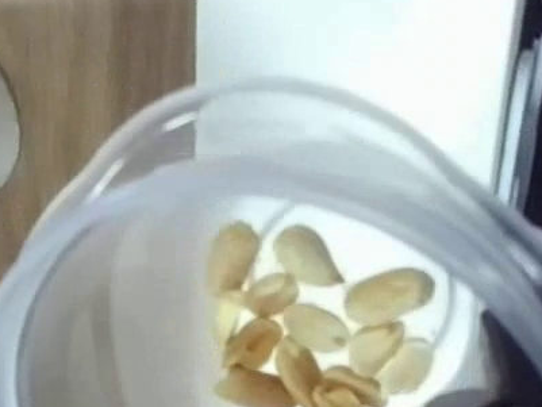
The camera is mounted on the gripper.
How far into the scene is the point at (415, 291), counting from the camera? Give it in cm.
18.4 cm

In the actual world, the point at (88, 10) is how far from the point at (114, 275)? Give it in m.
0.164 m

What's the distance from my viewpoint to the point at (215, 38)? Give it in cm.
25.0 cm

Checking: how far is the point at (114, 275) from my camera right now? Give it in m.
0.174 m

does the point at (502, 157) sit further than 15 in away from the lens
No

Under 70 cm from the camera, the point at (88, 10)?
Yes

